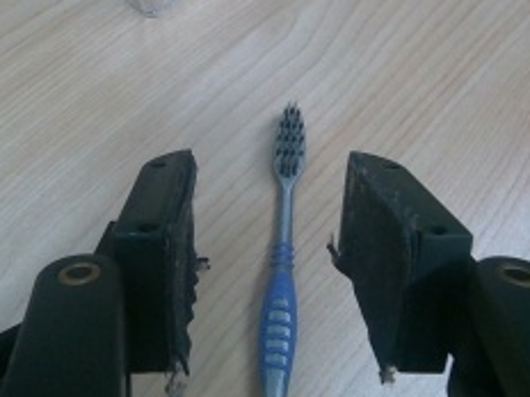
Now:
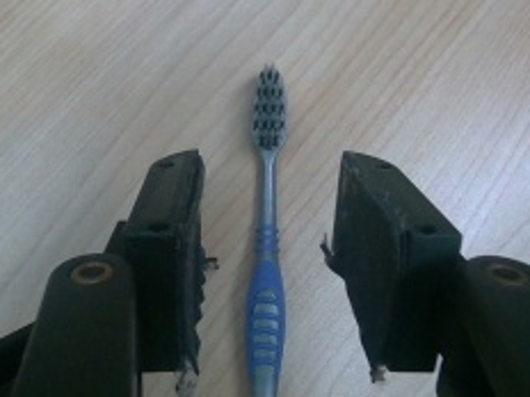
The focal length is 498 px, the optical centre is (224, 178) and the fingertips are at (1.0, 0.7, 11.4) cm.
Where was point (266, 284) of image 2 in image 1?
[280, 292]
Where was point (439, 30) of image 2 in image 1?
[440, 89]
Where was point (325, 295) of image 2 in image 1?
[336, 310]
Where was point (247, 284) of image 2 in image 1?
[263, 295]
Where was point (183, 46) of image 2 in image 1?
[217, 88]
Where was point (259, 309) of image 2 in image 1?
[272, 316]
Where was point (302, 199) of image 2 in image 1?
[316, 224]
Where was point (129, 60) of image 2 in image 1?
[168, 96]
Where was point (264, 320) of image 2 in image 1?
[277, 326]
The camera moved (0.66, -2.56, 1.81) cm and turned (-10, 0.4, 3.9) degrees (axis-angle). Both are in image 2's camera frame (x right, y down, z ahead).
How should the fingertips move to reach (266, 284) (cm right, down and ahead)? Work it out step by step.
In image 1: (280, 292)
Lens distortion: small
Without the rotation = (280, 292) rotated by (10, -0.4, -3.9) degrees = (280, 199)
Parallax in y = 199 - 284 = -85 px
Pixels from centre = 199 - 178 = 21 px
Depth = (focal length × move down - pixels from centre × move ahead) / parallax = (498 × (-2.56) - 21 × 1.81) / (-85) = (-1274.88 - 38.01) / (-85) = -1312.89 / (-85) = 15.4 cm
Right of the camera = (x - centre x) × depth / focal length = (266 - 224) × 15.4 / 498 = 1.3 cm
Down from the camera = (y - centre y) × depth / focal length = (284 - 178) × 15.4 / 498 = 3.3 cm
Offset = (right, down, depth) - fingertips = (1.3, 3.3, 15.4) - (1.0, 0.7, 11.4) = (0.3, 2.6, 4.0) cm
If I closed now, would that point be between the fingertips? no
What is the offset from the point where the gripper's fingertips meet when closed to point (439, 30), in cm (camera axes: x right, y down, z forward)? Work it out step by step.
In image 1: (440, 89)
Lens distortion: small
Without the rotation = (440, 89) rotated by (10, -0.4, -3.9) degrees = (437, -20)
Parallax in y = -20 - 30 = -50 px
Pixels from centre = -20 - 178 = -198 px
Depth = (focal length × move down - pixels from centre × move ahead) / parallax = (498 × (-2.56) - (-198) × 1.81) / (-50) = (-1274.88 - (-358.38)) / (-50) = -916.5 / (-50) = 18.3 cm
Right of the camera = (x - centre x) × depth / focal length = (439 - 224) × 18.3 / 498 = 7.9 cm
Down from the camera = (y - centre y) × depth / focal length = (30 - 178) × 18.3 / 498 = -5.4 cm
Offset = (right, down, depth) - fingertips = (7.9, -5.4, 18.3) - (1.0, 0.7, 11.4) = (6.9, -6.1, 6.9) cm
If I closed now, would that point be between the fingertips? no
